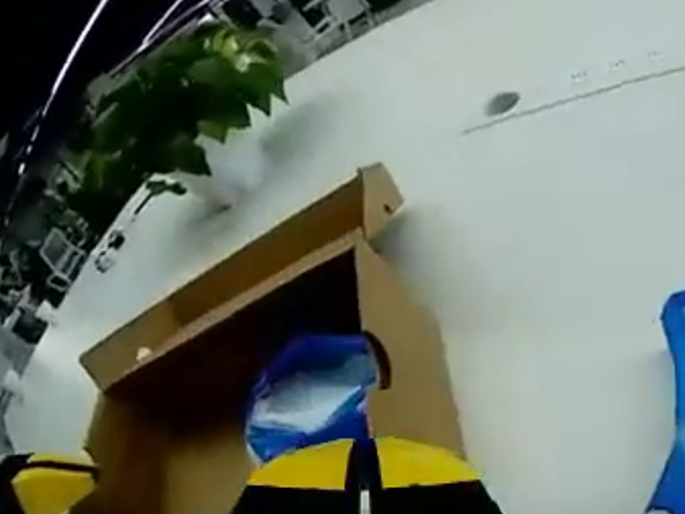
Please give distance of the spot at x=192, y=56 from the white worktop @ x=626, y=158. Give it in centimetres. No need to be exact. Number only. 57
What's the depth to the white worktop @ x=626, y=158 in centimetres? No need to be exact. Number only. 25
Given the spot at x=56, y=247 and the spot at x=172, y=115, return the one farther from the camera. spot at x=56, y=247
